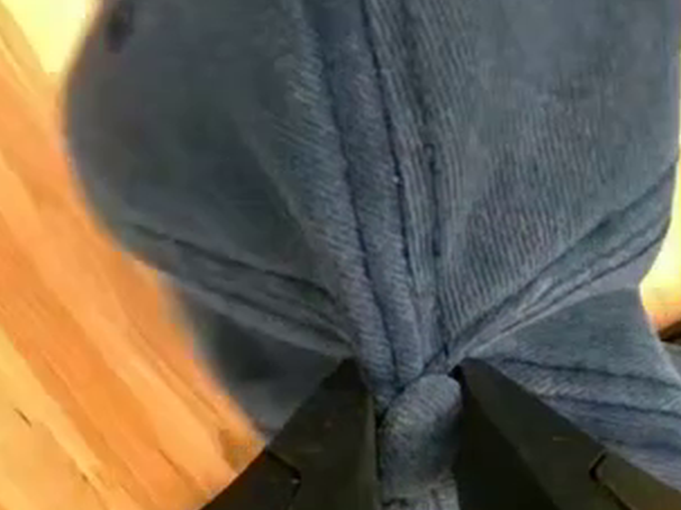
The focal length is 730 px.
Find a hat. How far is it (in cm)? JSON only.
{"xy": [374, 79], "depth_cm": 9.9}
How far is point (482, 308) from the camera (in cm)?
10.3
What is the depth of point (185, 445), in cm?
32.8
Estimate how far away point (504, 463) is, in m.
0.07
